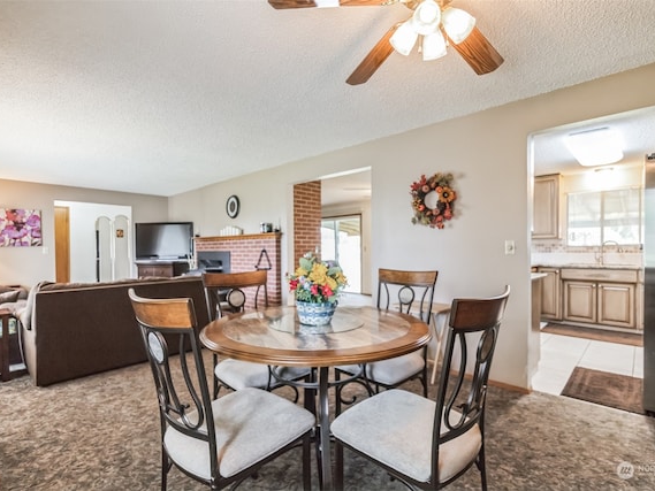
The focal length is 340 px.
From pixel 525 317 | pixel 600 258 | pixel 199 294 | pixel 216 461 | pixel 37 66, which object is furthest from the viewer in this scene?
pixel 600 258

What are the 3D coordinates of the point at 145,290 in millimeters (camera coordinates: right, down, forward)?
(-1783, 440, 3368)

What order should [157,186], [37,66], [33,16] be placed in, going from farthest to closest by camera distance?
[157,186], [37,66], [33,16]

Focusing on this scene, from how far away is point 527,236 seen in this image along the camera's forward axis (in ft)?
8.73

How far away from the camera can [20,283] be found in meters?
5.79

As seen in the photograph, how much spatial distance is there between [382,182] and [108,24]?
259 cm

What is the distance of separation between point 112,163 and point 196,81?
3141 millimetres

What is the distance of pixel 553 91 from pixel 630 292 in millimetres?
3319

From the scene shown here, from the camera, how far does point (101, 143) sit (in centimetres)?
374

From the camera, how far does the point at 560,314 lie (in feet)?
15.8

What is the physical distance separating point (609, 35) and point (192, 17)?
7.24 feet

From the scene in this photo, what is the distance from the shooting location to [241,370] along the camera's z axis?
1947mm

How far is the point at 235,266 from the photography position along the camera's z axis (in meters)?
5.53

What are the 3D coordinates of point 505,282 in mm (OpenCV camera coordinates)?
(1483, 305, 2786)

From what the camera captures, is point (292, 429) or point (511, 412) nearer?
point (292, 429)

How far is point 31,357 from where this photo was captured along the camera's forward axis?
2.96 m

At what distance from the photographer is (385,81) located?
92.3 inches

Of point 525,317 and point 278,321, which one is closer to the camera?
point 278,321

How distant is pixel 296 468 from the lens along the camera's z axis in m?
1.79

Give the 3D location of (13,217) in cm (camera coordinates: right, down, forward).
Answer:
(-517, -46, 568)

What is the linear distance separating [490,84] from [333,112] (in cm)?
122

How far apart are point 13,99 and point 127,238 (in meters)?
5.73

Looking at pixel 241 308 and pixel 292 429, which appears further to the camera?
pixel 241 308
